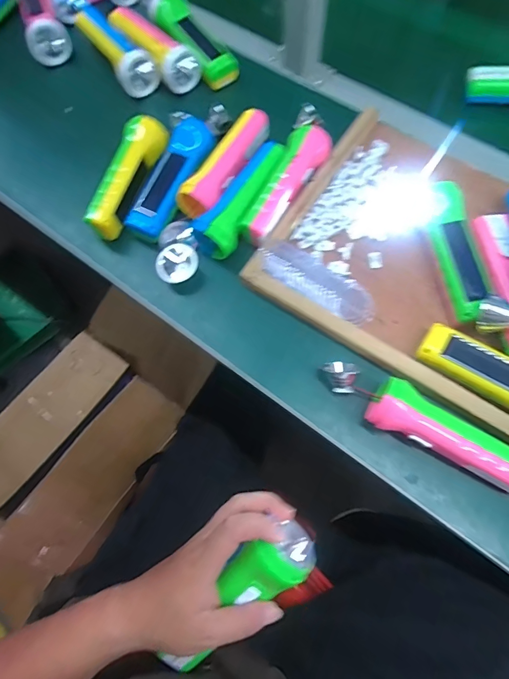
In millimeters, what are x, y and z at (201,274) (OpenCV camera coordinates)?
(-64, -79, 469)

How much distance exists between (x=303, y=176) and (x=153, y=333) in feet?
1.664

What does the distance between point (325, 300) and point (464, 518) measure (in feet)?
0.835

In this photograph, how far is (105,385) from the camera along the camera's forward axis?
0.859m

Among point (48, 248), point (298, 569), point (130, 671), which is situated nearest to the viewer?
point (298, 569)

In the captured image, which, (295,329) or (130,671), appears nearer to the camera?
(130,671)

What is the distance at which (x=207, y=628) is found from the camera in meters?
0.281

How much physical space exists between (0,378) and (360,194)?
111.7cm

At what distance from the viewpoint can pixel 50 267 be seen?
1.247 m

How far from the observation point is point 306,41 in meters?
0.525

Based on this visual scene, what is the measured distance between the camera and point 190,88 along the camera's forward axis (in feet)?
1.839

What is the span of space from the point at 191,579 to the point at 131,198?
408 millimetres

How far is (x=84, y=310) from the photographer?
1287mm

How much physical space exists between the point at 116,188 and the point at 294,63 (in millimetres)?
323

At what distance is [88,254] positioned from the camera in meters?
0.482

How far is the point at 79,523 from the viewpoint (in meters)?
0.751

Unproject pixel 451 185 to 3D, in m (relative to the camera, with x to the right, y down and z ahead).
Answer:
(0.217, -0.169, 0.423)

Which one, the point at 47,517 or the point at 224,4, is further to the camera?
the point at 224,4

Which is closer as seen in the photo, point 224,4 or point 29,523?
point 29,523

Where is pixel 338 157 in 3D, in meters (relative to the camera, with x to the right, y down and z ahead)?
(0.107, -0.231, 0.491)

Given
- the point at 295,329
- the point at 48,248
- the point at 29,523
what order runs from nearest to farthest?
the point at 295,329 → the point at 29,523 → the point at 48,248

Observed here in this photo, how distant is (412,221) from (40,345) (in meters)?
1.099

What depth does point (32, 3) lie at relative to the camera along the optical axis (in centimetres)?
61.8
